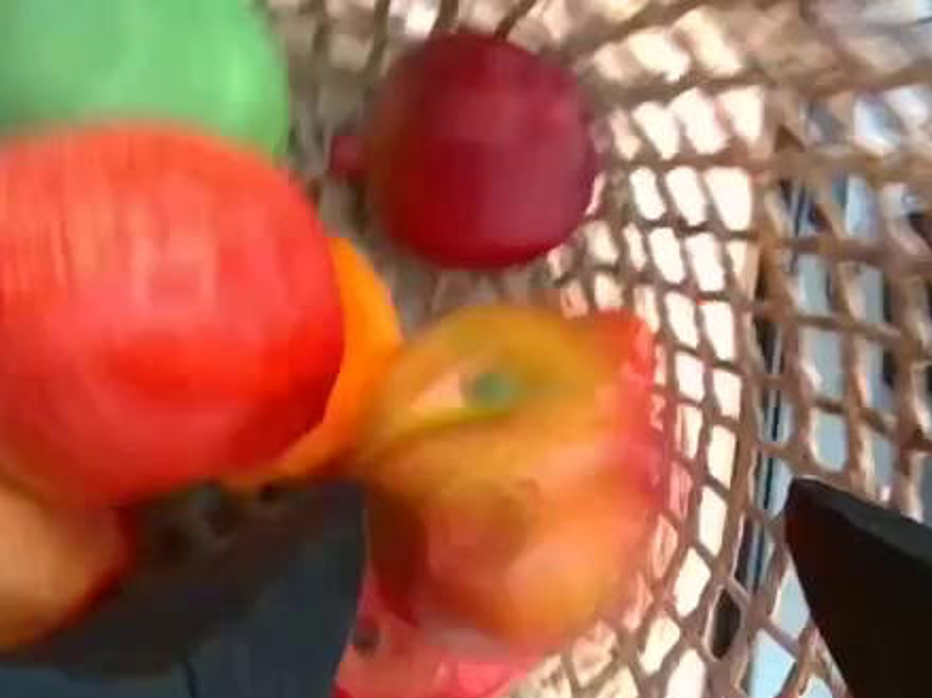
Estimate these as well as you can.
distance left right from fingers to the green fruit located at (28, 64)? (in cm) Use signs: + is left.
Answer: 11.7
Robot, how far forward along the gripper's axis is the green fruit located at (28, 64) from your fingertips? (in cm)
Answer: 6.6
